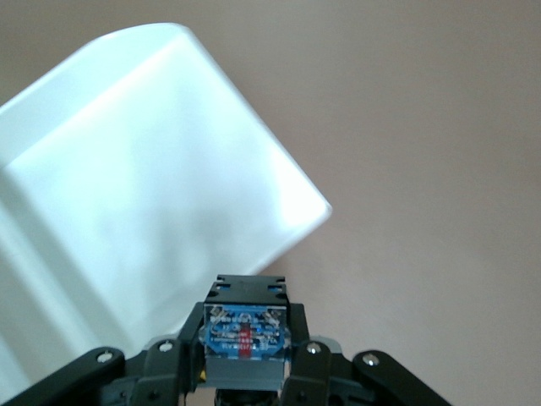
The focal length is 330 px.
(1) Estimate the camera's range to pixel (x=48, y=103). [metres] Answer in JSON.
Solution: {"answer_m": 0.32}
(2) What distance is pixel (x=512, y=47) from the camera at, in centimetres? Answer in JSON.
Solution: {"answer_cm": 40}
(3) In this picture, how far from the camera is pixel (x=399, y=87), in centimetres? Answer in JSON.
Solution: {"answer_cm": 41}
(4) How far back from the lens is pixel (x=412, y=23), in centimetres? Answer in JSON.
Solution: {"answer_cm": 42}
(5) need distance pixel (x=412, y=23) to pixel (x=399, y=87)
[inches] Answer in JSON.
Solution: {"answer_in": 4}
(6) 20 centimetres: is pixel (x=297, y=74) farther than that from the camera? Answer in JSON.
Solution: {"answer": true}
